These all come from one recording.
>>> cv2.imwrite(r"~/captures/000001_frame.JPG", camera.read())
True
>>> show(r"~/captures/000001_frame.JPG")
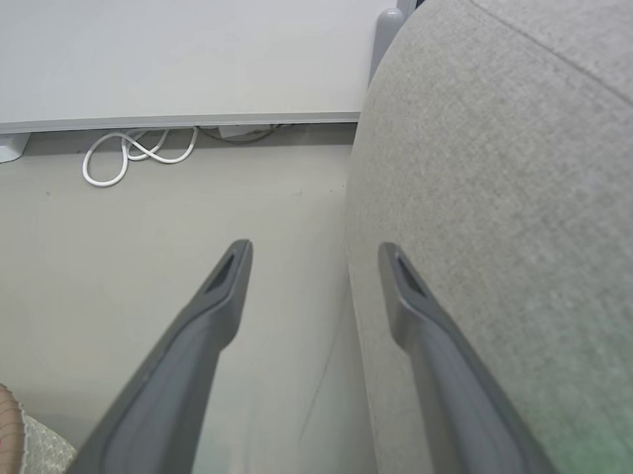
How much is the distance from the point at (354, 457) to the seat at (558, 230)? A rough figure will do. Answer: 31 centimeters or so.
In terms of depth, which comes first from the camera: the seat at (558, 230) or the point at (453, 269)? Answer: Going with the seat at (558, 230).
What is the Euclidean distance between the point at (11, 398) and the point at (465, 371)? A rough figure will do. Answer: About 26 centimeters apart.
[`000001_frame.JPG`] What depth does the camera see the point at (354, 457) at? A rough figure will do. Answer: I'd estimate 30 centimeters.
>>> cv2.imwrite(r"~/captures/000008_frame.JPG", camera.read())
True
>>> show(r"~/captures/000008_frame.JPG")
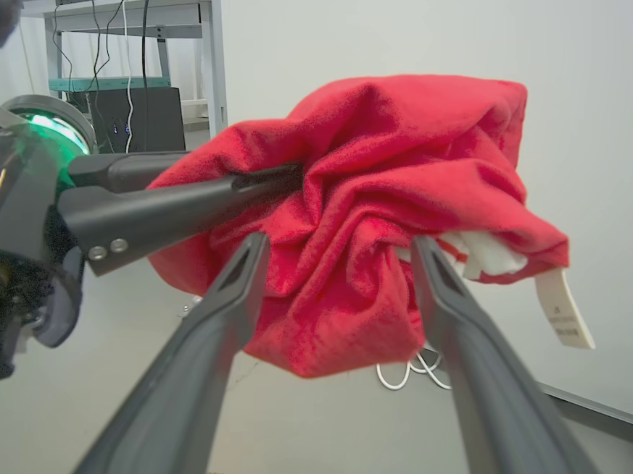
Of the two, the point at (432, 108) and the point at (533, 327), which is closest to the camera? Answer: That's the point at (432, 108).
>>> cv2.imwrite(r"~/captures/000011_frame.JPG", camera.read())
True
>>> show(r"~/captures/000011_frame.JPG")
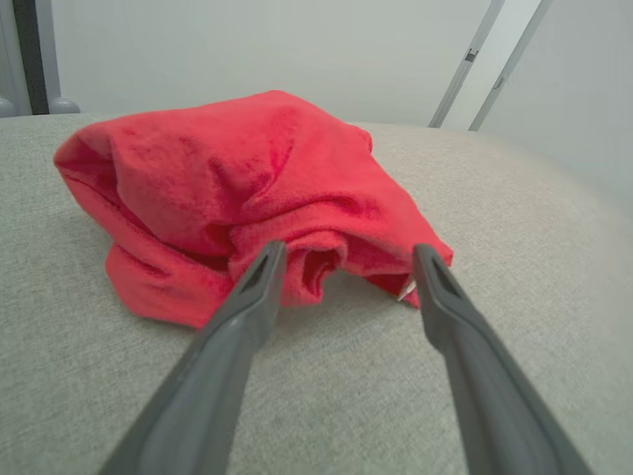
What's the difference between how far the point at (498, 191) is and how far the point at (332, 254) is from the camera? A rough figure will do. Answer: It's 26 centimeters deeper.
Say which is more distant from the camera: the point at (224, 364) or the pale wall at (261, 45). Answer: The pale wall at (261, 45) sits farther back.
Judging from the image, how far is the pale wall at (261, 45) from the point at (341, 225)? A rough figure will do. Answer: ~63 centimeters
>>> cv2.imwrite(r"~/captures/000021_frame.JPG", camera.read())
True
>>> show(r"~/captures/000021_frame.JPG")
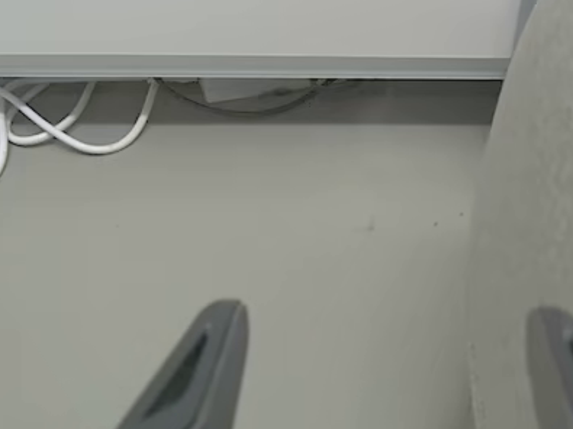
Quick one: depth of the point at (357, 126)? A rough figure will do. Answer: It's about 66 centimeters away.
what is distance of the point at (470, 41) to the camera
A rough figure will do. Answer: Around 59 centimeters.
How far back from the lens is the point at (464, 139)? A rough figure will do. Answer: It's roughly 64 centimeters from the lens.
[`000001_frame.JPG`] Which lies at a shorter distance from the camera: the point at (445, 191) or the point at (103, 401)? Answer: It looks like the point at (445, 191) is nearer.
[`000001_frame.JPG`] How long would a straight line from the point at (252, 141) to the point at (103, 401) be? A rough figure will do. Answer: It's about 48 centimeters.
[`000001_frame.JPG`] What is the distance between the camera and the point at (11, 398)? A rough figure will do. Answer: It's about 19 centimeters away.
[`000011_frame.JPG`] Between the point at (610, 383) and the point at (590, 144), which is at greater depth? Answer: The farther one is the point at (590, 144).
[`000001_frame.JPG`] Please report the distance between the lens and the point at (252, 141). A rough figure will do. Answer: 63 centimeters from the camera.
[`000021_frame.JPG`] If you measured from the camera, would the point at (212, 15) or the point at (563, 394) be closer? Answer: The point at (563, 394) is nearer the lens.
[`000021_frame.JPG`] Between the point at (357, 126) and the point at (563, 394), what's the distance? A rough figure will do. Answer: My estimate is 59 centimeters.
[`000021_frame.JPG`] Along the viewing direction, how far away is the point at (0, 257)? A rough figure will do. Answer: That's 56 centimeters.
